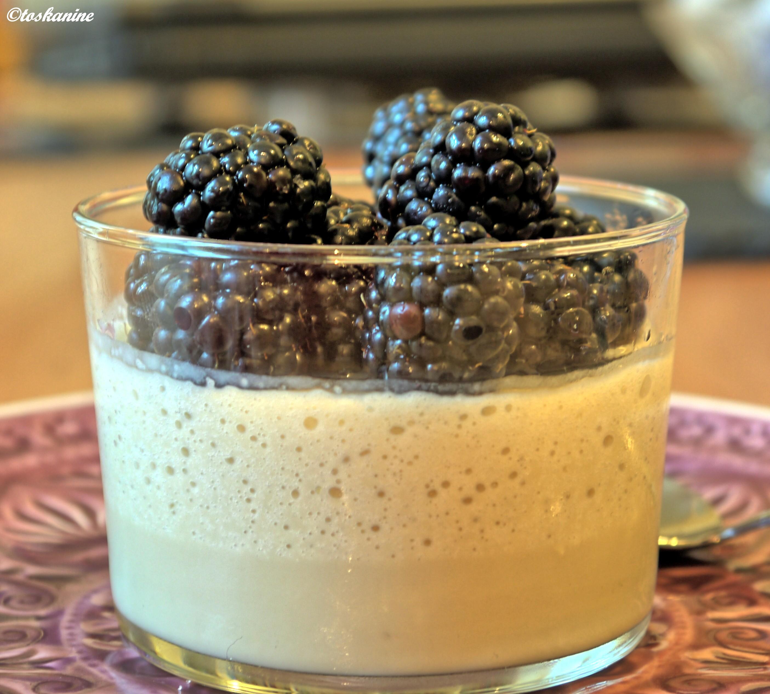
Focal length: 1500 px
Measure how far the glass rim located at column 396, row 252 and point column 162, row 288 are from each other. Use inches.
~1.4 in
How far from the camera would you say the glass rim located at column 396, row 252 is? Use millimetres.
~201 mm
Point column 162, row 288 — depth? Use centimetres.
~21.1 cm
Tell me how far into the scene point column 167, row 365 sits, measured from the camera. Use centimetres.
~21.4 cm
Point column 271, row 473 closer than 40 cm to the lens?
yep
